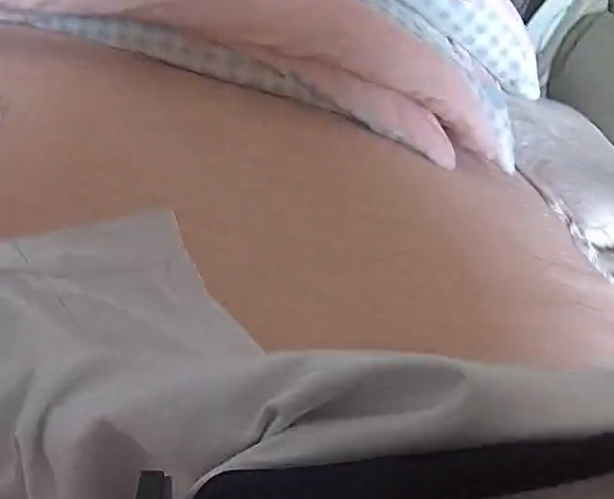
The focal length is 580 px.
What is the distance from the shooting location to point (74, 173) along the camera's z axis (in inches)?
19.27

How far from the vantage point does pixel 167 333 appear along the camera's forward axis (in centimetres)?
34.2

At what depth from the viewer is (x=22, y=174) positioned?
460 mm

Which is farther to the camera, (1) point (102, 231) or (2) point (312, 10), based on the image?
(2) point (312, 10)

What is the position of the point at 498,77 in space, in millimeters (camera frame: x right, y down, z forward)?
(309, -274, 861)

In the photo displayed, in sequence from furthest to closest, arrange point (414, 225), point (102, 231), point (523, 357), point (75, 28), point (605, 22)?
point (605, 22) > point (75, 28) > point (414, 225) > point (523, 357) > point (102, 231)

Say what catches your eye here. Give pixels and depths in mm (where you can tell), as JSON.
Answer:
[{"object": "grey garment", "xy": [25, 388]}, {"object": "bed", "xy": [335, 217], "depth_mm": 587}, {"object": "dark navy band", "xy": [431, 465]}]

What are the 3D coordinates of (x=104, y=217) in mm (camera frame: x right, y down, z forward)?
(-161, -28, 449)

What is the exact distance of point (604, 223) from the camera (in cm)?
86.6

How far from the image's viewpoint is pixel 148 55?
80.2 cm

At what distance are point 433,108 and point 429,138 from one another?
46mm

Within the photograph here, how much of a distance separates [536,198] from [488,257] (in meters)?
0.336

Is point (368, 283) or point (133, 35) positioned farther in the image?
point (133, 35)

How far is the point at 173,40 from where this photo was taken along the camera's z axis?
78.2 centimetres

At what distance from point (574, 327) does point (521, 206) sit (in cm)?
28.9

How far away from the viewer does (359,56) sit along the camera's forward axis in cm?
74.8

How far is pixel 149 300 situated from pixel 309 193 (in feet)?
0.941

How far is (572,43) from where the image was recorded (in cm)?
143.8
